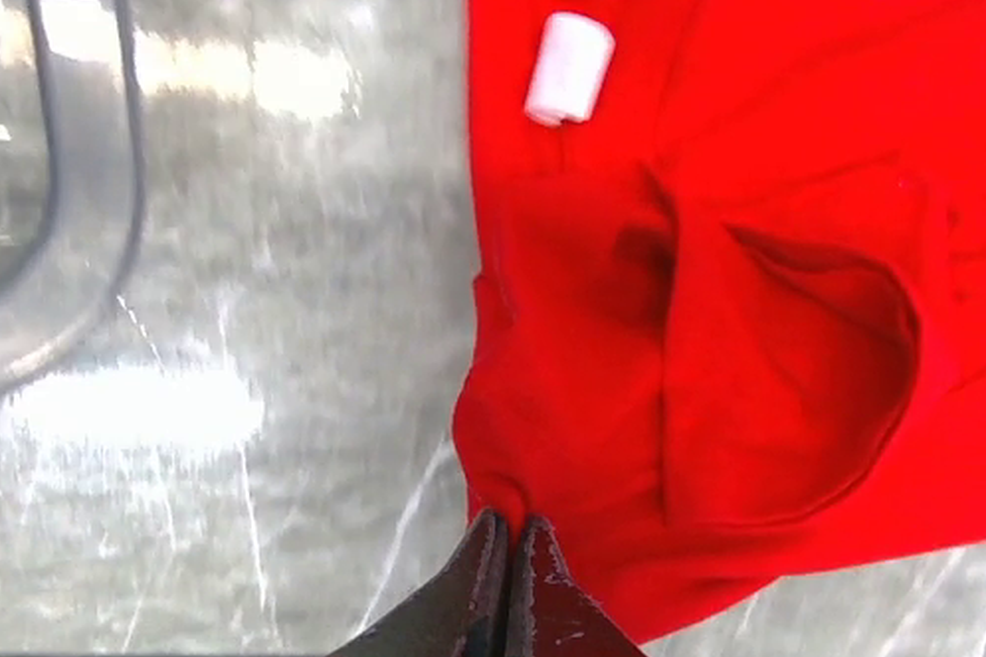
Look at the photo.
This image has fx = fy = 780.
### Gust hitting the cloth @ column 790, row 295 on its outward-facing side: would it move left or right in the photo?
Left.

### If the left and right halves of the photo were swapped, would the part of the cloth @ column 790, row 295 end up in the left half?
Yes.

